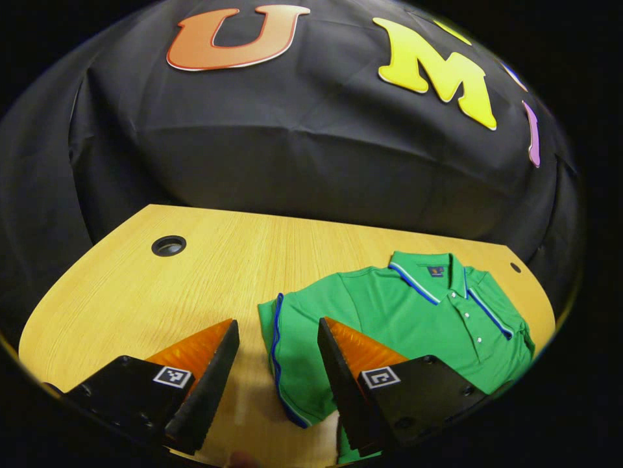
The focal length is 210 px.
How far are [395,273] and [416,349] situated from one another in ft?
0.418

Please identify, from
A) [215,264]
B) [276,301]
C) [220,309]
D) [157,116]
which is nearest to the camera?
[220,309]

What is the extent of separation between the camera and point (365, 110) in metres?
0.291

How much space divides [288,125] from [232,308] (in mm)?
309

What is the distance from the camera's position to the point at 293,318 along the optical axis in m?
0.173

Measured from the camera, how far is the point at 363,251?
0.303 meters

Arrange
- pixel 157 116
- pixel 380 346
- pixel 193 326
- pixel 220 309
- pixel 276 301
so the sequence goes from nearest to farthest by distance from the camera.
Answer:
pixel 380 346, pixel 193 326, pixel 220 309, pixel 276 301, pixel 157 116

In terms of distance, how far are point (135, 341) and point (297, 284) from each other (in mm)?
175

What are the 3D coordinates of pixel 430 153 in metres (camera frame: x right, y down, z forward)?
(0.239, -0.176, 0.331)

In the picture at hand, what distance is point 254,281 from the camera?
20.8cm

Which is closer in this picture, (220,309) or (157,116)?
(220,309)

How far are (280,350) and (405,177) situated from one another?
37.4 centimetres

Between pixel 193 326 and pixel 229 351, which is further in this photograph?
pixel 193 326

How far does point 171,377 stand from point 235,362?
8.4 centimetres

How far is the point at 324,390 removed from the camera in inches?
4.37

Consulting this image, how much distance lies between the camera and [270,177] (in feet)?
1.115

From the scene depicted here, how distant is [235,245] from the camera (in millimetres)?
264

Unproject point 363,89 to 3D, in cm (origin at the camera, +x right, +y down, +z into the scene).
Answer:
(10.1, -28.2, 26.9)

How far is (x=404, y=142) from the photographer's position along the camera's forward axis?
32.1 centimetres

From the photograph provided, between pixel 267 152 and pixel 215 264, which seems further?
pixel 267 152

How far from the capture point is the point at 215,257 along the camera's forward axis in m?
0.231

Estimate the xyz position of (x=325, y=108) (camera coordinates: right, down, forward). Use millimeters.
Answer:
(31, -235, 287)

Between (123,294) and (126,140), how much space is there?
34.8cm
